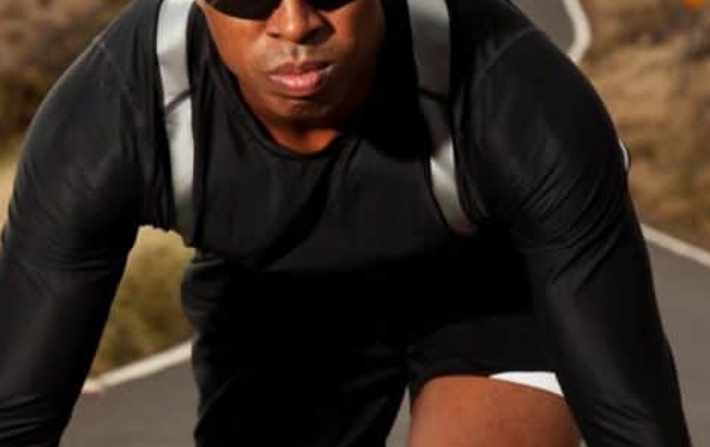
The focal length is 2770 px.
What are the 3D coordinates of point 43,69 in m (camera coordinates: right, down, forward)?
(-4.57, -2.26, 40.56)

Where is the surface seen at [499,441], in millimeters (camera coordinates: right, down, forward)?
(250, 377, 4787)

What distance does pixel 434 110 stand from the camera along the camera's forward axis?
13.4ft

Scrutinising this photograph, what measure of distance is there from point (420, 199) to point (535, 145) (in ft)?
1.11

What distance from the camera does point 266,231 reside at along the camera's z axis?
13.8 feet

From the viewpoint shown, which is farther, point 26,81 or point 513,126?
point 26,81

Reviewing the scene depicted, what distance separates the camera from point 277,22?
12.5 feet

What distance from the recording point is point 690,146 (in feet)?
118

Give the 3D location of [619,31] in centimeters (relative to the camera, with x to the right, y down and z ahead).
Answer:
(518, -376, 5456)

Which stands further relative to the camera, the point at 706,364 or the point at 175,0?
the point at 706,364

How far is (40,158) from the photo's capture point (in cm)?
392

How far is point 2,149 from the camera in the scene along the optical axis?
28.0 metres

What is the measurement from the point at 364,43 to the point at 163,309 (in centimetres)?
1247

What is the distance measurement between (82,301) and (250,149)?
0.39m

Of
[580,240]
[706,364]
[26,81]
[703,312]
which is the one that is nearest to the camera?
[580,240]

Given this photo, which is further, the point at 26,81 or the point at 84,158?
the point at 26,81

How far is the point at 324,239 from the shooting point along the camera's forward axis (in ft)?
14.0

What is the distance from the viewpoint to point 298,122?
4.09 m

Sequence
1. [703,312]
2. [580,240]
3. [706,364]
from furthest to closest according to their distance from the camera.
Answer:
[703,312] → [706,364] → [580,240]

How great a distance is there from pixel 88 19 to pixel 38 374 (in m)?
48.2

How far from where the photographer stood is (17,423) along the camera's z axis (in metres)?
3.87

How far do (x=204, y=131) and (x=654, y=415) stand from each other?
31.1 inches

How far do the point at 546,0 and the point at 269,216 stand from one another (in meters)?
54.8
